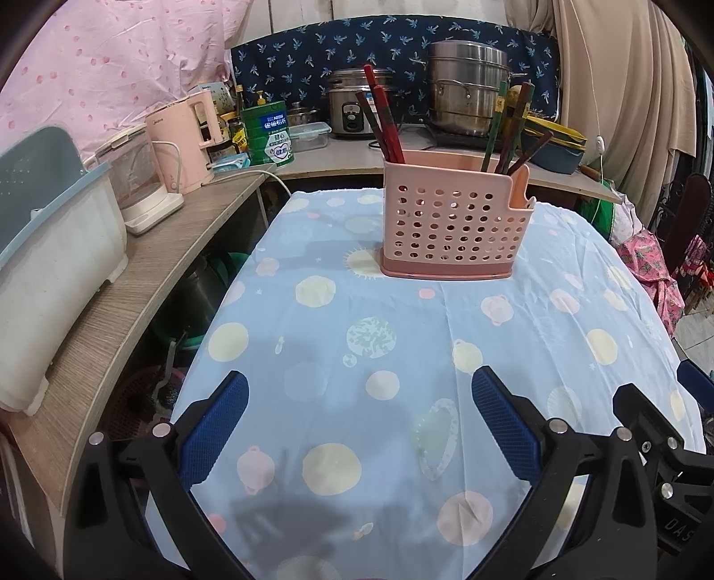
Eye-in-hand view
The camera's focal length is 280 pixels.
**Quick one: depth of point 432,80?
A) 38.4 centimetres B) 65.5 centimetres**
B

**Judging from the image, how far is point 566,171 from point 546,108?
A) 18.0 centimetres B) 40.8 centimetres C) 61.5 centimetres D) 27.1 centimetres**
B

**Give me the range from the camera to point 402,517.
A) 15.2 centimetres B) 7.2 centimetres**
A

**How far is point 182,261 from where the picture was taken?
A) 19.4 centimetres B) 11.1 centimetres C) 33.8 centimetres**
C

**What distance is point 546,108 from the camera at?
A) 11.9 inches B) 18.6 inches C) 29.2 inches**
C

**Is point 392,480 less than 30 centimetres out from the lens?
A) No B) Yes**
B

